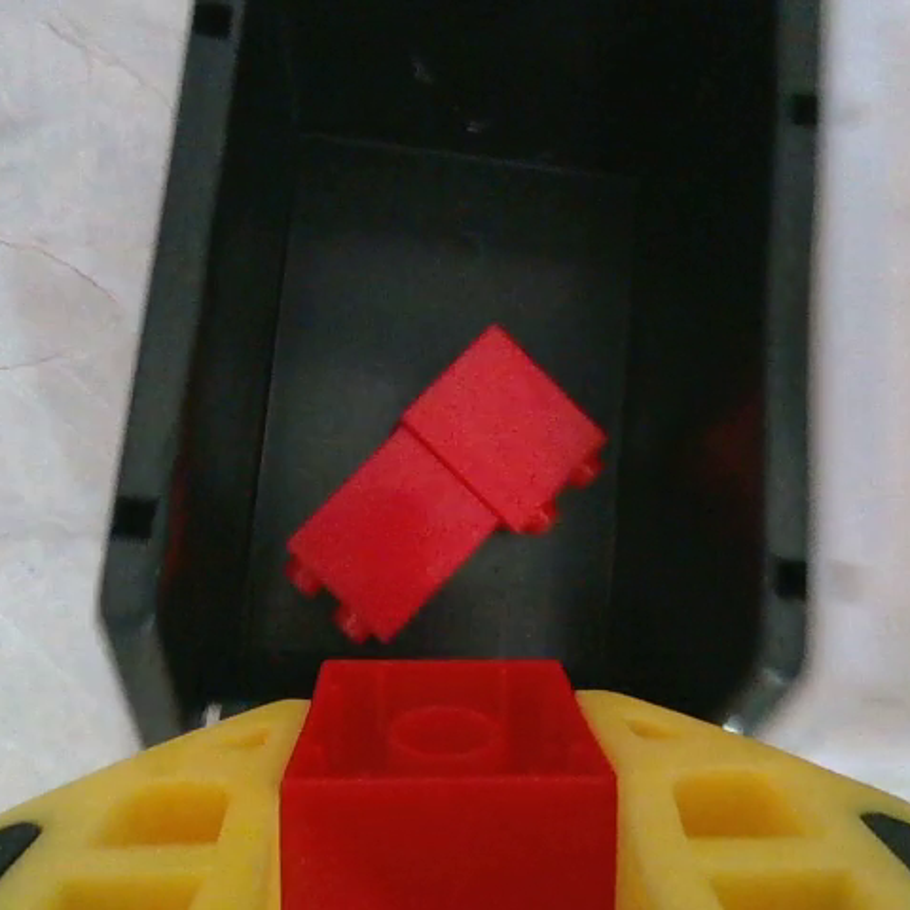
Query: lateral offset of the black bin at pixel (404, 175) from the end effector's fingertips. Give it in cm.
Result: left 1 cm
Query: Estimate how far from the lens the red lego at pixel (446, 785) is.
A: 6 cm
B: 10 cm
Result: A
Query: What forward distance along the gripper's pointing direction separates the fingertips from the black bin?
A: 16 cm
B: 24 cm
Result: A
Query: in gripper frame, up/down to the black bin?
A: down 5 cm
B: up 5 cm
Result: B
